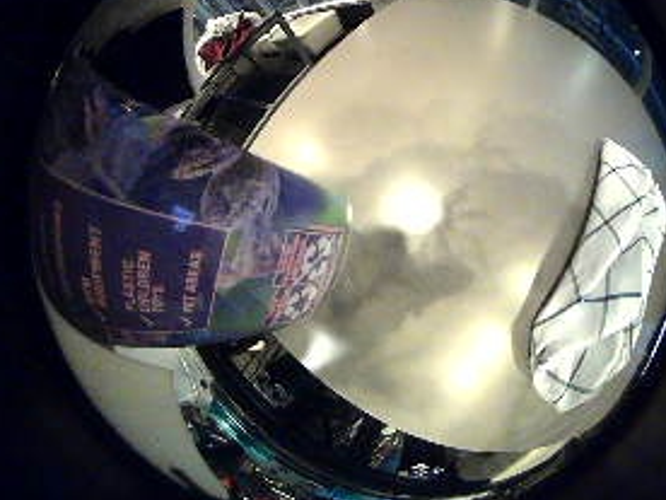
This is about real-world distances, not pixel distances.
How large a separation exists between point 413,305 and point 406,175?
0.13 meters

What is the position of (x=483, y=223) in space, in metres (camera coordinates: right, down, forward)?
(0.137, -0.017, 0.130)

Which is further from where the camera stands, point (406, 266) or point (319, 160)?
point (319, 160)

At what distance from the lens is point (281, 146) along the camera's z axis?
239mm

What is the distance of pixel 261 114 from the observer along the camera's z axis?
48.81 inches

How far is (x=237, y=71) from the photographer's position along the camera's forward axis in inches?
56.23

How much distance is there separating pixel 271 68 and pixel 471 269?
2.50m

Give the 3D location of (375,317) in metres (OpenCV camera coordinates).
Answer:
(0.039, 0.067, 0.172)

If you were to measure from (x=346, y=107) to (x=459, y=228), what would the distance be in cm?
20.8

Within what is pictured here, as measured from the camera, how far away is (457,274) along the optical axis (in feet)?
0.46

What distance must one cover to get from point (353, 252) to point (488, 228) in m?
0.13

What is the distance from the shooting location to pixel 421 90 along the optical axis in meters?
0.15

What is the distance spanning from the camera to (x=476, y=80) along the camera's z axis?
4.55 inches

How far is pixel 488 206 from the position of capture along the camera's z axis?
0.13 metres

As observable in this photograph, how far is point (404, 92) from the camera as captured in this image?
160 millimetres

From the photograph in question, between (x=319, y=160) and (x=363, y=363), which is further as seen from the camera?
(x=319, y=160)

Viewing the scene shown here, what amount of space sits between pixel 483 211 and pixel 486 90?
0.17 m

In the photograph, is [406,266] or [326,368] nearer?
[406,266]

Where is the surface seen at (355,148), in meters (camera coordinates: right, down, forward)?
(0.025, -0.116, 0.186)

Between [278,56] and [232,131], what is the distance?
0.98m

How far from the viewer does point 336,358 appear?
7.34 inches
